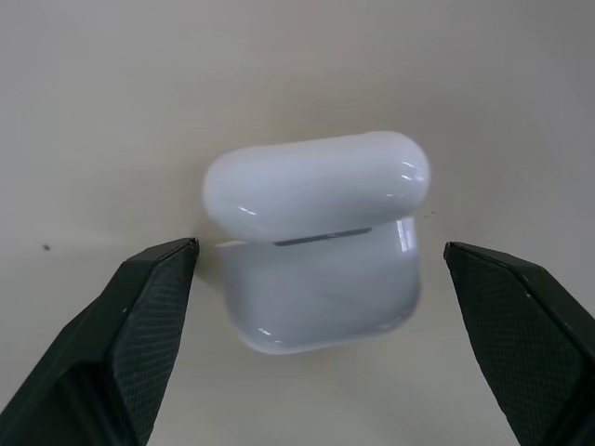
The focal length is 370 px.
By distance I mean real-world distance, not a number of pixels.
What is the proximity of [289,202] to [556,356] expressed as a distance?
0.053 meters

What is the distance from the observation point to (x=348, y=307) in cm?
9.0

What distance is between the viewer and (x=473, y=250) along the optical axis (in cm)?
8.7

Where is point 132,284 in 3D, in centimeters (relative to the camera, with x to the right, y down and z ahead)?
(-3.0, 1.1, 6.7)

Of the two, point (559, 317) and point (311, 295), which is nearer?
point (559, 317)

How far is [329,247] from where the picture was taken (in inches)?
3.42

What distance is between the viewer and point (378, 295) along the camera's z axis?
0.090 metres

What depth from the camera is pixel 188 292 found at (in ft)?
0.308

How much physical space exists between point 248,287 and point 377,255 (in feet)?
0.105

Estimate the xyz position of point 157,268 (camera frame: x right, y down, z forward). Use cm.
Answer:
(-2.7, 0.9, 7.2)

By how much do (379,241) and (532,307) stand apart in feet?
0.111

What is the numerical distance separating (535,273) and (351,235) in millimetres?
38

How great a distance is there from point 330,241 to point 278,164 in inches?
0.93

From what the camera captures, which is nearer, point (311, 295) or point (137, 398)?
point (137, 398)

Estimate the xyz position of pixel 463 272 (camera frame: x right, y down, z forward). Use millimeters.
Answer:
(41, 12, 89)

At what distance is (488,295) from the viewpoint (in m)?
0.080

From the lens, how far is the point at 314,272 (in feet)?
0.291

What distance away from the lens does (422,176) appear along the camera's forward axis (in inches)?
3.08

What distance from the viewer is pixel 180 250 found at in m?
0.087

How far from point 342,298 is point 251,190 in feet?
0.120
